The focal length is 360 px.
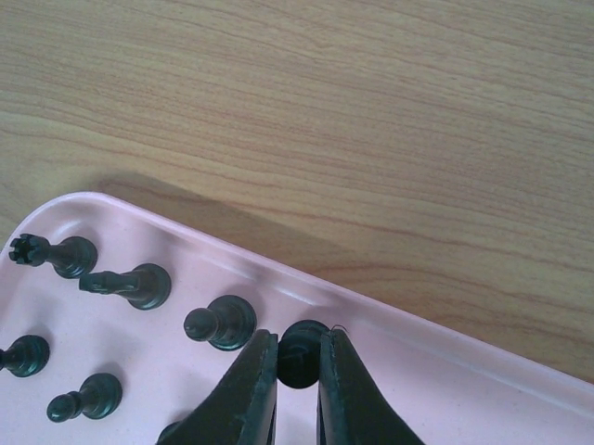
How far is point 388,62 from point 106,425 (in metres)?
0.180

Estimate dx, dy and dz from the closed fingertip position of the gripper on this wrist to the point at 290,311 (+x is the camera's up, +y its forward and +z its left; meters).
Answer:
(0.002, 0.036, 0.003)

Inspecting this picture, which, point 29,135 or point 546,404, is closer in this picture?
point 546,404

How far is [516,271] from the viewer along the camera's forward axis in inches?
4.90

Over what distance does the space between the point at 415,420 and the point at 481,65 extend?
13.4 centimetres

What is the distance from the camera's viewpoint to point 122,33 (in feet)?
0.587

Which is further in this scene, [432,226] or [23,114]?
[23,114]

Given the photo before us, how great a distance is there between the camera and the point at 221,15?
171 millimetres

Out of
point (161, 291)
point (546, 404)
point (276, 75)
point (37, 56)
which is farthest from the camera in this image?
point (37, 56)

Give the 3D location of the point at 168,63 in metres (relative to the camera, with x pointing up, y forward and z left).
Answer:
(0.075, 0.170, 0.061)

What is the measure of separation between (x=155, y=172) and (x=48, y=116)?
0.069 metres

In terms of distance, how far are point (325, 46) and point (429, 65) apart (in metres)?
0.045

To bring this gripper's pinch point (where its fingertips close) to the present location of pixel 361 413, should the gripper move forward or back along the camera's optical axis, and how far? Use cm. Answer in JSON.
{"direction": "back", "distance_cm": 4.1}

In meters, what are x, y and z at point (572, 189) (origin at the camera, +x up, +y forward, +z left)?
(0.011, 0.127, -0.097)

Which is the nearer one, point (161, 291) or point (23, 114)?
point (161, 291)

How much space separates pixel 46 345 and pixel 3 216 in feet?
0.219

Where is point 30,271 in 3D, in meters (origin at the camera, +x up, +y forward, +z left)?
(-0.021, 0.152, 0.113)

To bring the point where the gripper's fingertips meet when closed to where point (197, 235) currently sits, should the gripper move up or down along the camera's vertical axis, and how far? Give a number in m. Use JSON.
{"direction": "up", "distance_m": 0.029}

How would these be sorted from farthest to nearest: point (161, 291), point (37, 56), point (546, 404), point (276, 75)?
1. point (37, 56)
2. point (276, 75)
3. point (161, 291)
4. point (546, 404)

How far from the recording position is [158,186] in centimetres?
15.6

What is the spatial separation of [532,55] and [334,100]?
7.9 centimetres

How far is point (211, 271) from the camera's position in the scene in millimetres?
140

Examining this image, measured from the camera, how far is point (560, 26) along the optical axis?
0.142 m

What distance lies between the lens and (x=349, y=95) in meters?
0.150

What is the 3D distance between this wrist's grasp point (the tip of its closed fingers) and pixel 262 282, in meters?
0.043

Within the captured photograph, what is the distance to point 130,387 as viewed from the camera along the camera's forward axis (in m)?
0.135

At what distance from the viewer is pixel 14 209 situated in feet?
0.543
